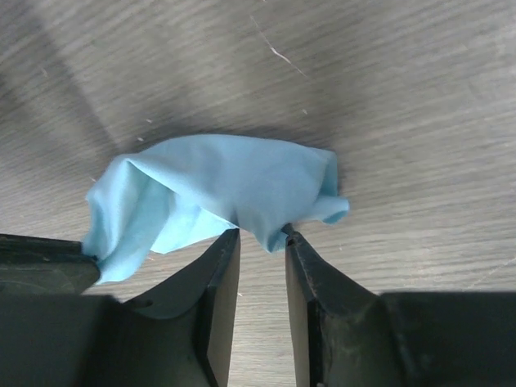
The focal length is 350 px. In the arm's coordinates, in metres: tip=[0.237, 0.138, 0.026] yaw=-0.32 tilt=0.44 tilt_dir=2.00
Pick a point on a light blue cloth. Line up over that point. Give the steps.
Light blue cloth: at (207, 184)
Going straight down, the gripper lands at: (272, 213)
Error right in the picture: about -0.018 m
Error up in the picture: about 0.028 m
Picture right, in the arm's axes = (cos(yaw), sin(yaw)) = (cos(-0.32), sin(-0.32)) = (0.949, -0.315)
Picture up, in the arm's axes = (-sin(yaw), cos(yaw)) = (0.315, 0.949)
Move = error right * picture right + error up * picture up = -0.018 * (0.949, -0.315) + 0.028 * (0.315, 0.949) = (-0.008, 0.032) m
Goal = tip + move = (0.237, 0.138) + (-0.008, 0.032) = (0.229, 0.170) m
Distance to move = sqrt((-0.008)^2 + 0.032^2) = 0.033 m
Lined up before the move (within 0.02 m)? 0.033 >= 0.02, so no
